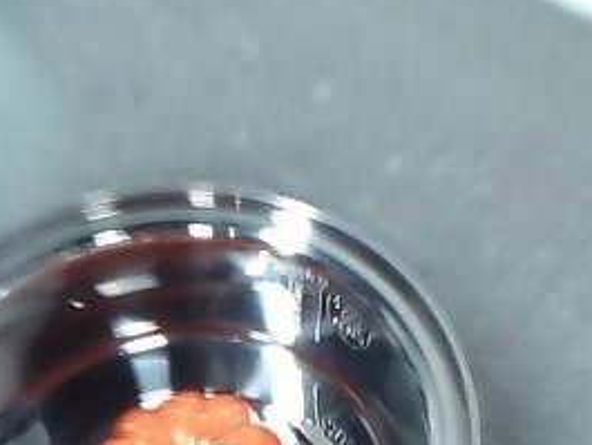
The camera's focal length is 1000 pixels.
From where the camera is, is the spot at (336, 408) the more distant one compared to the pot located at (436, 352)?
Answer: Yes.
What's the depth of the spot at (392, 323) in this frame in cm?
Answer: 43.2 cm.
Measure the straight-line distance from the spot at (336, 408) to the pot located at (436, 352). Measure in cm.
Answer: 8.8 cm.
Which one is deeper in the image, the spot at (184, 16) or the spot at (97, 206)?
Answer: The spot at (184, 16).
